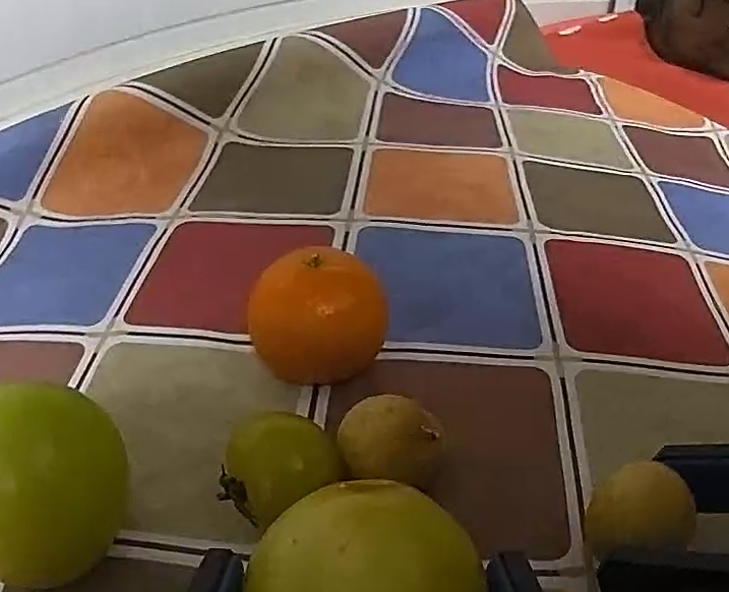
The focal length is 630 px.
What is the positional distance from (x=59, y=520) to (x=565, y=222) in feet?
0.757

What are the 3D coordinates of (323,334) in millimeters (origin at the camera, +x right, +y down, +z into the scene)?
(-11, 10, 172)

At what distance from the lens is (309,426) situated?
146 millimetres

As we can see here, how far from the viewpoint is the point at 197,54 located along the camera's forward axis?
1.036 ft

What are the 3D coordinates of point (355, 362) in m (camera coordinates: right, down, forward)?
(-0.003, 0.019, 0.180)

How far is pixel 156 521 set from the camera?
5.78 inches

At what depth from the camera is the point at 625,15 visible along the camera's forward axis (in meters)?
0.534

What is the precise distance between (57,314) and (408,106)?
239 mm

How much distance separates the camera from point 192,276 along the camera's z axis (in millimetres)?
229

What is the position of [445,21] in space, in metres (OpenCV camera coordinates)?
(0.054, -0.189, 0.396)

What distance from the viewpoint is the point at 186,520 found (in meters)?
0.148

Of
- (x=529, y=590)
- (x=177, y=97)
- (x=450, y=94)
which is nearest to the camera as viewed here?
(x=529, y=590)

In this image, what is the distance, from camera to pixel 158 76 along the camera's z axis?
0.290 metres

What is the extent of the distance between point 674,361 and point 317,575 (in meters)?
0.162

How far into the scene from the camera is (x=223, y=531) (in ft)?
0.478

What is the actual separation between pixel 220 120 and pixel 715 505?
0.928 ft

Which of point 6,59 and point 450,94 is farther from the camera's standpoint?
point 450,94

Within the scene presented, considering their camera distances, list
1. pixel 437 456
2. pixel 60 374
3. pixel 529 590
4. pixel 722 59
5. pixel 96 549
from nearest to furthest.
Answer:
pixel 529 590, pixel 96 549, pixel 437 456, pixel 60 374, pixel 722 59

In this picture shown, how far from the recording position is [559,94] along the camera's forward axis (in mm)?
405

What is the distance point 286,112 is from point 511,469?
242 mm

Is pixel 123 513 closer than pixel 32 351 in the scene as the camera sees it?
Yes

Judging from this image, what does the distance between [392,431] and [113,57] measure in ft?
0.846

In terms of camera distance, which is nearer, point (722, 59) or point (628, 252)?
point (628, 252)
